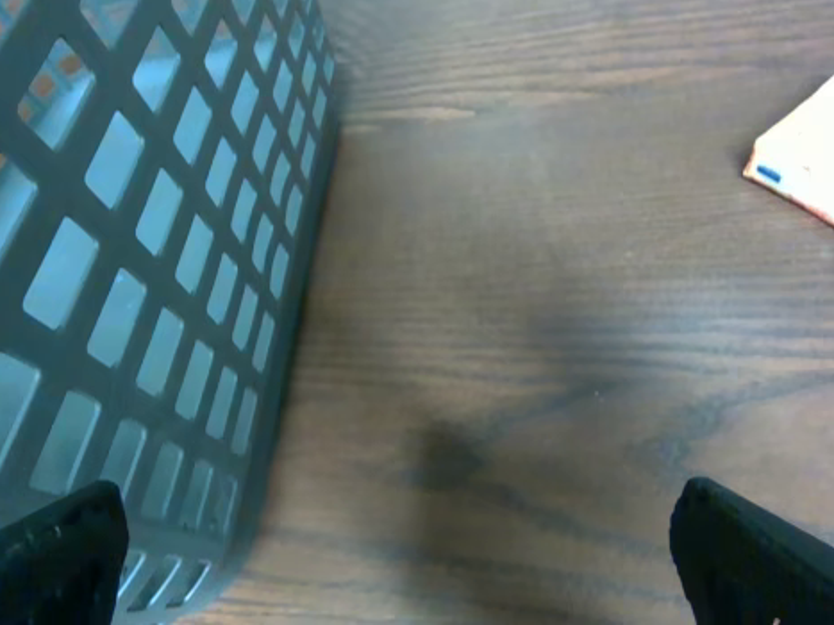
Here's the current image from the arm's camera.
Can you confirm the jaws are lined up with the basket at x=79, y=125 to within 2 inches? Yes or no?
No
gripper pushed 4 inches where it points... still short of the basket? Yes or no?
No
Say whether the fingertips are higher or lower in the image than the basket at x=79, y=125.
Lower
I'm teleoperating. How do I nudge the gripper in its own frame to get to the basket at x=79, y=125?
Left: 3.0 inches, then up: 2.0 inches, then forward: 2.8 inches
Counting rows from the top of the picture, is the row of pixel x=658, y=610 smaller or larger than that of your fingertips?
Larger
